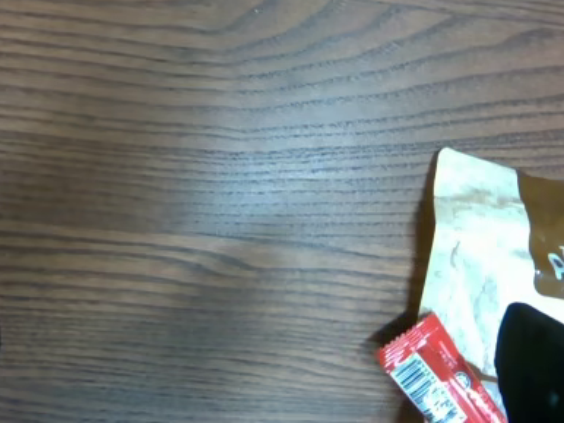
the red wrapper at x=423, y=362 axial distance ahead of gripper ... 80 millimetres
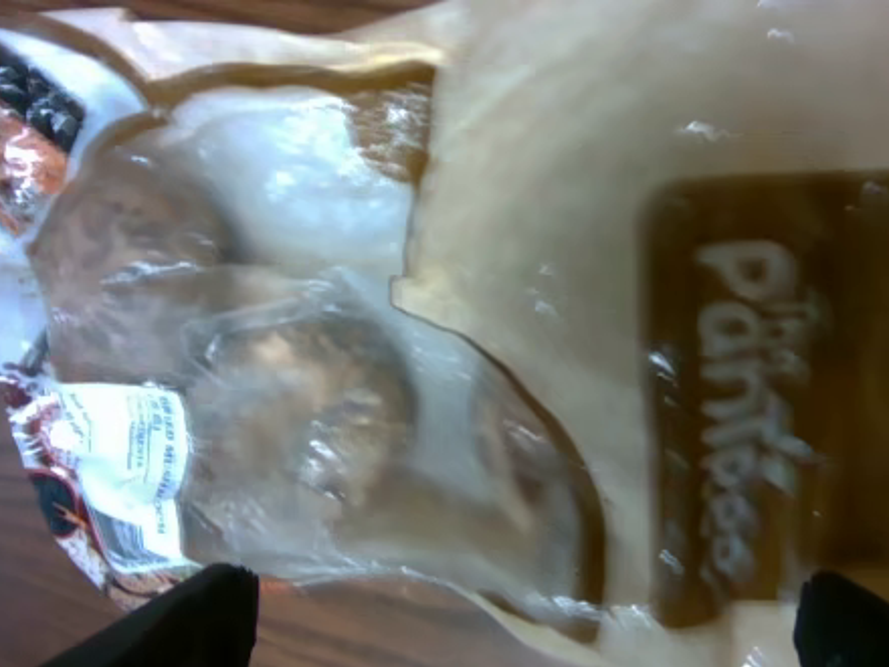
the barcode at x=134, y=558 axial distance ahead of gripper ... 47 millimetres
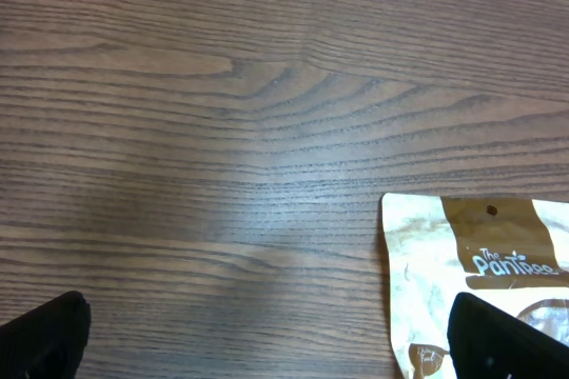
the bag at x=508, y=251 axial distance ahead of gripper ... 115 millimetres
